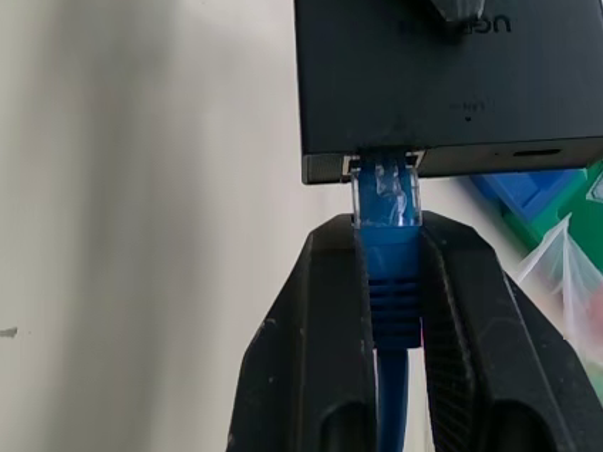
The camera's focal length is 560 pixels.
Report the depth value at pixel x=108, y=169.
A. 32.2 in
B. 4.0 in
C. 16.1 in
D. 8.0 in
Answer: D
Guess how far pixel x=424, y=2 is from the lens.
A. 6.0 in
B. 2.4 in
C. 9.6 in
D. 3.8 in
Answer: D
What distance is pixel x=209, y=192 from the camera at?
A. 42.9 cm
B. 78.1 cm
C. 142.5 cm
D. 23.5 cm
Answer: D
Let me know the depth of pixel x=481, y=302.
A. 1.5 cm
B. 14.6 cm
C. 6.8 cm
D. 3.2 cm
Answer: C
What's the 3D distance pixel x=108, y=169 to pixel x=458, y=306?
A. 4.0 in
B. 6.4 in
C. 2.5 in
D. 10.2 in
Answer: B
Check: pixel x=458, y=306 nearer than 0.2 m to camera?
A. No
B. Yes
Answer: B
